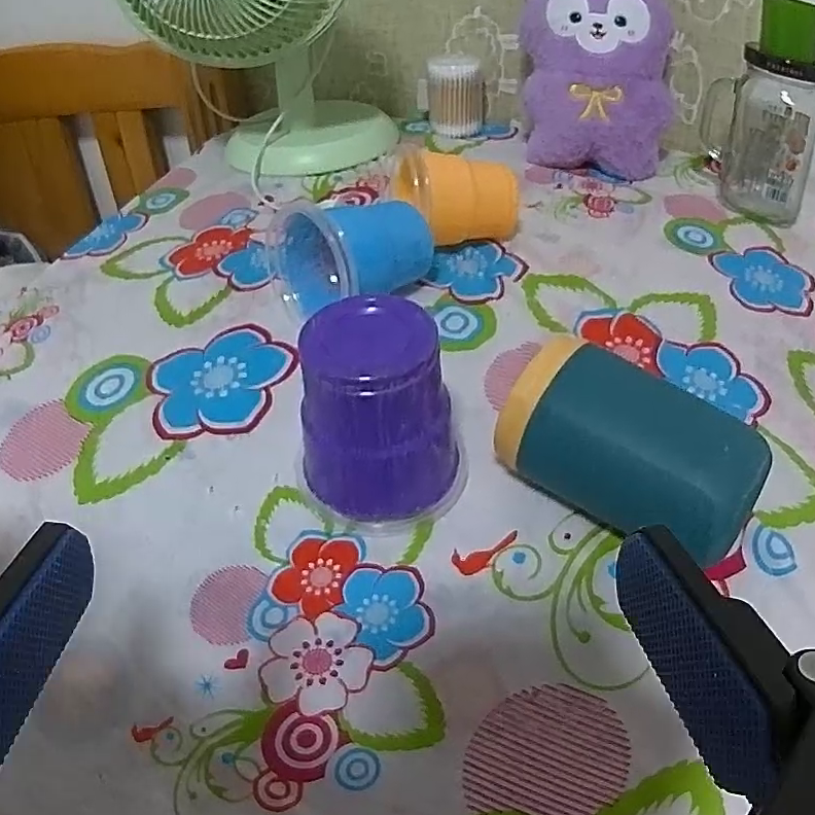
Longest side of the purple cup seen at (378,432) — how long?
Answer:
9.3 centimetres.
distance from camera to the orange cup seen at (469,200)?
Answer:
39.7 centimetres.
What's the 3D distance the orange cup seen at (469,200) to the purple plush toy seen at (595,28)?
Answer:
22.8 centimetres.
What width must the gripper clear to close on the purple cup seen at (378,432)?
Answer:
5.8 centimetres.
the depth at the purple plush toy seen at (595,28)?
Answer:
46.1 centimetres.
Ranking the blue cup seen at (378,237) and the purple cup seen at (378,432) by distance from the camera, which comes out farther?
Answer:
The blue cup.
